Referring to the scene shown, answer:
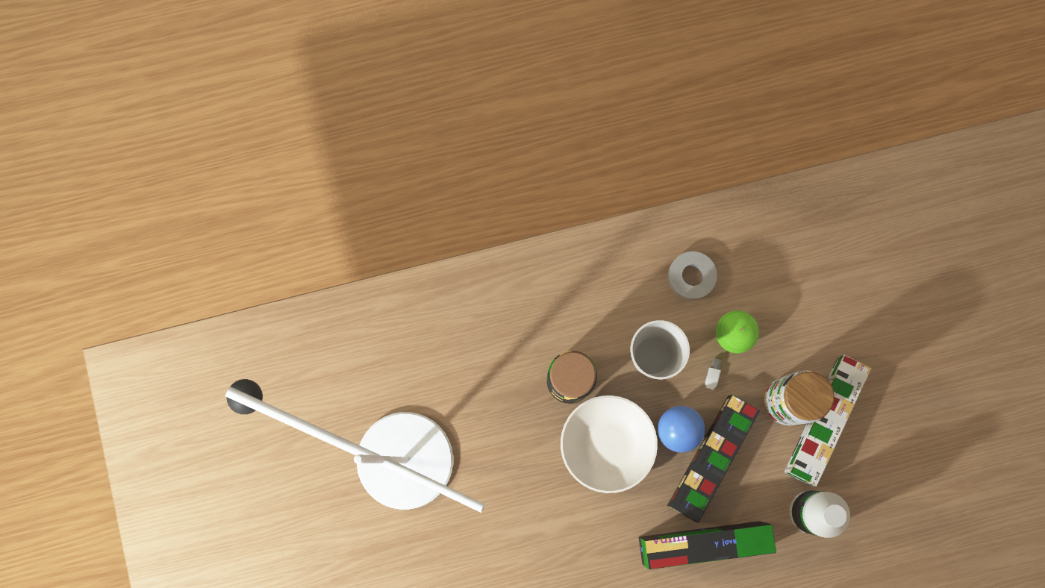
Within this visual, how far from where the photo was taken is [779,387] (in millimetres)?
1639

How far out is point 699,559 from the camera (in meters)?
1.618

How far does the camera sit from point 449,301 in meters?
1.759

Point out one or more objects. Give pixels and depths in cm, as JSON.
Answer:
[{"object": "box", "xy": [713, 458], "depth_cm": 169.0}]

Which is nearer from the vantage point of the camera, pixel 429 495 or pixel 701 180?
pixel 429 495

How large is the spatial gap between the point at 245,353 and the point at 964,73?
1.671 metres

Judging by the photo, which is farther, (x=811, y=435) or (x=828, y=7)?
(x=828, y=7)

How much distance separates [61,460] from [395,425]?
1.056 metres

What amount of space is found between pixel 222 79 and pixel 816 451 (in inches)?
60.22

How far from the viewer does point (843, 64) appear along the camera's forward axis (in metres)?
2.552

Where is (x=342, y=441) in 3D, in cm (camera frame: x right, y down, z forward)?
(-21.1, 17.3, 138.9)

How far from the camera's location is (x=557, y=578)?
170.2 centimetres

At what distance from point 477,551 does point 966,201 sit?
0.893 meters

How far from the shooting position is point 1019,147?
1791 millimetres

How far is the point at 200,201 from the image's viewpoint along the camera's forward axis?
251.1 centimetres

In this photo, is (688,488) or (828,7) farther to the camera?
(828,7)

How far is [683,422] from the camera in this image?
1667mm

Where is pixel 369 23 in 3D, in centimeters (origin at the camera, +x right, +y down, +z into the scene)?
(-33.2, -58.5, 256.6)
